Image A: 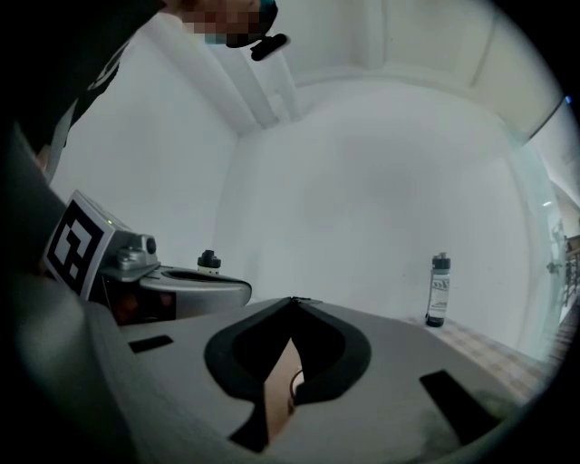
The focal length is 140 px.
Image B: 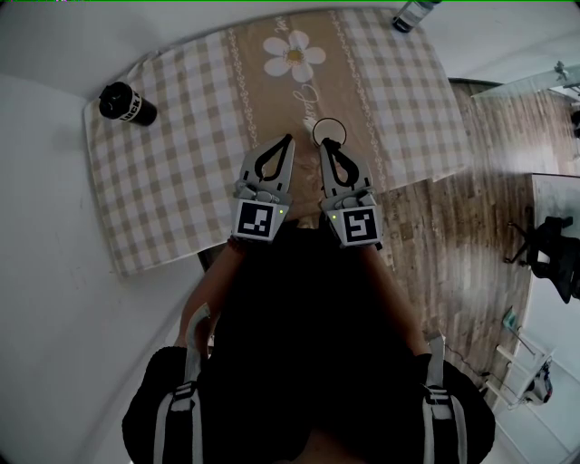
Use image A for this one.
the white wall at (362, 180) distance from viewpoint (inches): 22.3
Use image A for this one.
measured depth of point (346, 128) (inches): 25.9
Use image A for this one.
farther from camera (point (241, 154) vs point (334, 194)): point (241, 154)
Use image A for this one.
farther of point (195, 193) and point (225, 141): point (225, 141)
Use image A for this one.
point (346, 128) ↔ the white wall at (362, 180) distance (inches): 14.9
